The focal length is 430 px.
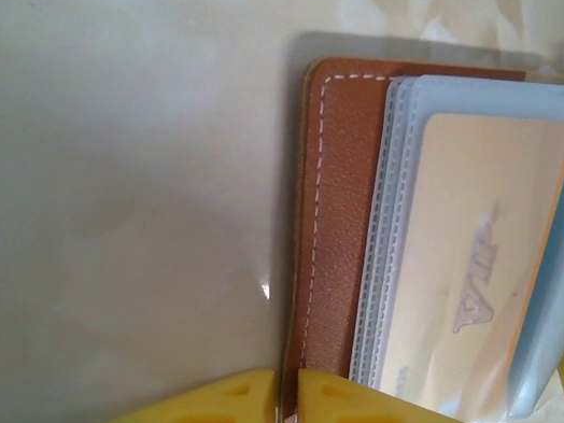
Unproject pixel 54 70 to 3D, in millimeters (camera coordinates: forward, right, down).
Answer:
(55, -29, -18)

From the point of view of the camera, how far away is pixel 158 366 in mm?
75

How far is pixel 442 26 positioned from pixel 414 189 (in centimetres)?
3.5

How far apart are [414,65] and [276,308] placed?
53 mm

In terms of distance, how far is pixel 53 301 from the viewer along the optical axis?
0.205 feet

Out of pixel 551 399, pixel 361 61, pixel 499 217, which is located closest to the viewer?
pixel 361 61

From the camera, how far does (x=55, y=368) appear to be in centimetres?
6.5

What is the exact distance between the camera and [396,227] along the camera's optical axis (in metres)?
0.08

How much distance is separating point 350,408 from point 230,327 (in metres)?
0.03

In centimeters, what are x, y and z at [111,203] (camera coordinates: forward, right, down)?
(6.3, -2.5, -0.1)

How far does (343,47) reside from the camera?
0.08 m

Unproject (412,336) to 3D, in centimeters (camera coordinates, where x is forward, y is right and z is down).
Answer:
(9.3, 2.9, 2.8)

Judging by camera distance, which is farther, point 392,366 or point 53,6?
point 392,366

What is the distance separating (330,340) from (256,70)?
55mm

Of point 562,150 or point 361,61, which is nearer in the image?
point 361,61

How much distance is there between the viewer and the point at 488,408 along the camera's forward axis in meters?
0.12

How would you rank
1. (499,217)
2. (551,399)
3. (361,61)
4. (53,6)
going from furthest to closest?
(551,399)
(499,217)
(361,61)
(53,6)

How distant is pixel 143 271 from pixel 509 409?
0.381 feet

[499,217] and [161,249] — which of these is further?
[499,217]

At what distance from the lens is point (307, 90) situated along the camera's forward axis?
0.240ft

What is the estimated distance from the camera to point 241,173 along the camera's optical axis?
7.3cm

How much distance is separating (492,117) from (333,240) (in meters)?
0.04

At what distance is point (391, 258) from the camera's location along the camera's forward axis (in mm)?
85
